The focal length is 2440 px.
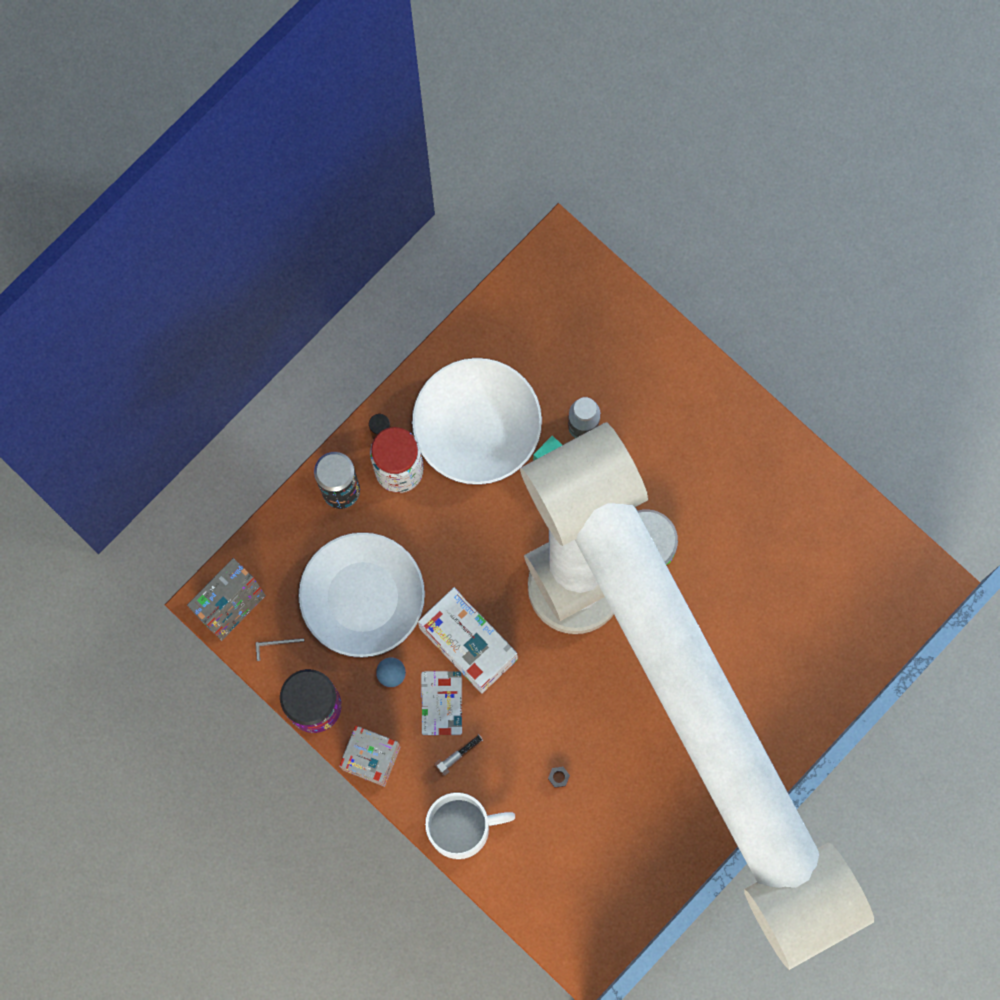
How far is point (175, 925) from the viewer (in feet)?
12.876

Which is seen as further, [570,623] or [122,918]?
[122,918]

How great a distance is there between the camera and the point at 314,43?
10.070ft

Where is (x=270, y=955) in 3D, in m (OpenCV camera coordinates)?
(-0.369, 0.732, 3.914)

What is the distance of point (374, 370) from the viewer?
13.445 ft

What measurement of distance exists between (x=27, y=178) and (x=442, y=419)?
1.168 m

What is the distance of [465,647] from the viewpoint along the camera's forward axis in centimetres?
323.9

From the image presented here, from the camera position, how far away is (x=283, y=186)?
3390 mm

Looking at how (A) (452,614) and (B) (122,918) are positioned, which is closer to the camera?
(A) (452,614)

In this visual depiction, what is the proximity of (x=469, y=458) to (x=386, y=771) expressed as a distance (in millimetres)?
453

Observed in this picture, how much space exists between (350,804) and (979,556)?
111.3 centimetres

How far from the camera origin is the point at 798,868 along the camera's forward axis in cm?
262.7

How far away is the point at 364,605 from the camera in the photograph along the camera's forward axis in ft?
10.897

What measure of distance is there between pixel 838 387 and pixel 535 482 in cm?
156.0

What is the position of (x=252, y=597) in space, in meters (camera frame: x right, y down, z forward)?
(-0.332, 0.131, 3.266)

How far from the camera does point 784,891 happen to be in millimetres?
2626

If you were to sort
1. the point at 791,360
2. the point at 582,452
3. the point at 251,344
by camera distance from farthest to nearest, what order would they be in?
1. the point at 791,360
2. the point at 251,344
3. the point at 582,452
